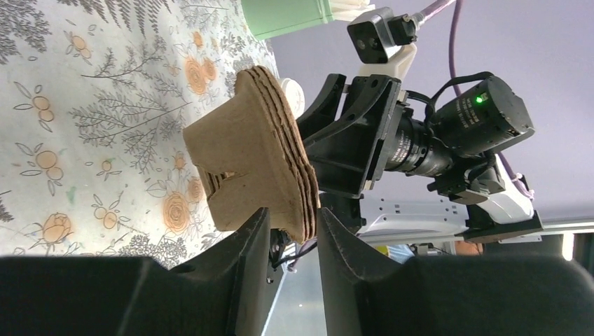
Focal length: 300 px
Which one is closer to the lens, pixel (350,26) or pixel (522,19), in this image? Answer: Pixel (350,26).
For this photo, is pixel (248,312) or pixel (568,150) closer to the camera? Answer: Pixel (248,312).
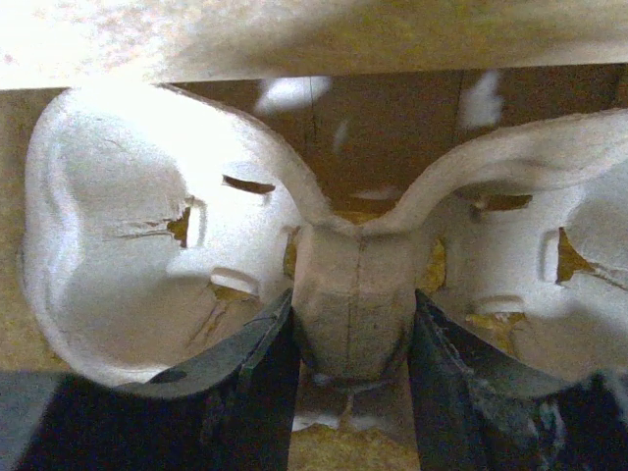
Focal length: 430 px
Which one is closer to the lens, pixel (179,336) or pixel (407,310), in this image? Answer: Pixel (407,310).
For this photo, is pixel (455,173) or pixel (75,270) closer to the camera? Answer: Pixel (455,173).
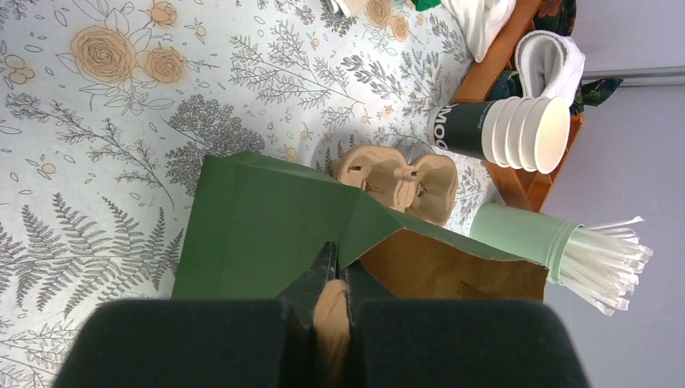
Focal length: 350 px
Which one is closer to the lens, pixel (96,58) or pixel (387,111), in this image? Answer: Pixel (96,58).
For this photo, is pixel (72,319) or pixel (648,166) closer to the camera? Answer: Pixel (72,319).
